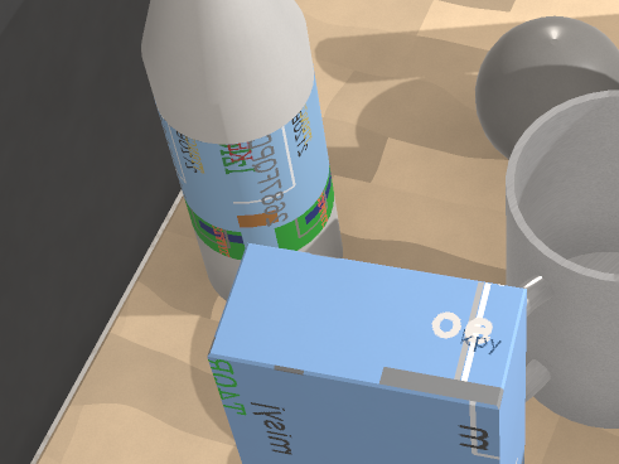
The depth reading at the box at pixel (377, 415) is 16.7in.
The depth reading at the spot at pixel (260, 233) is 23.2in.
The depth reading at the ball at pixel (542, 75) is 24.2in.
